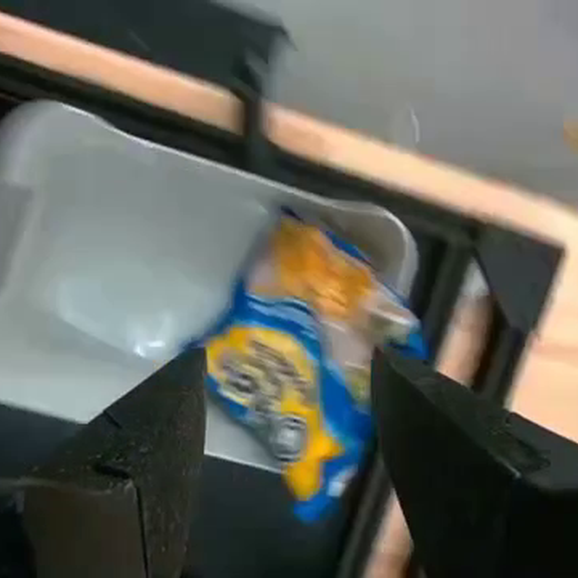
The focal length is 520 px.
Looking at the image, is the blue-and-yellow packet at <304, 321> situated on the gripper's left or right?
right
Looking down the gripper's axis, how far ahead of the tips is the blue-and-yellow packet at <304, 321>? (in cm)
15.4
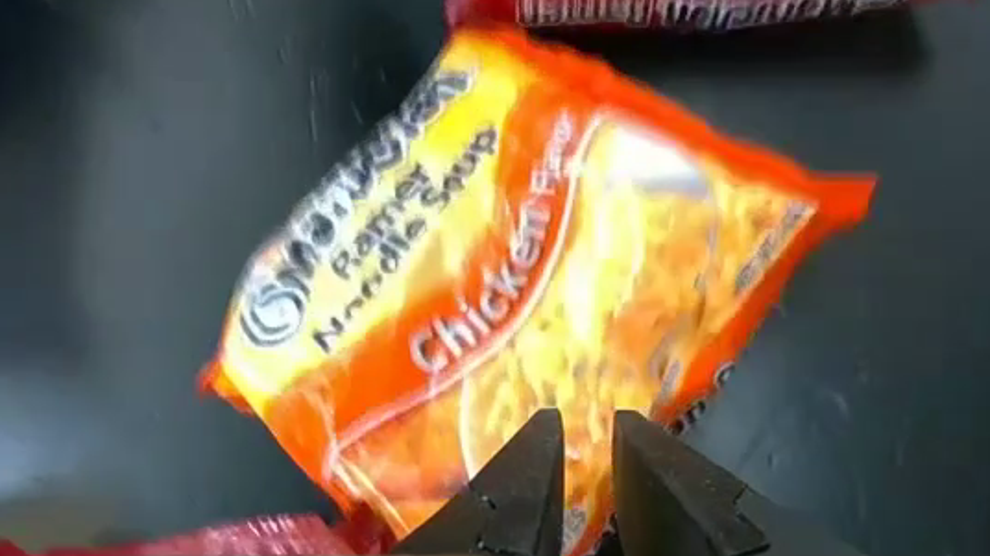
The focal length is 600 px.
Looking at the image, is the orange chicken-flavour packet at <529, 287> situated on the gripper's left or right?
left
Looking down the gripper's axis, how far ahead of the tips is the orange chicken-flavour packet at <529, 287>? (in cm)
3.3
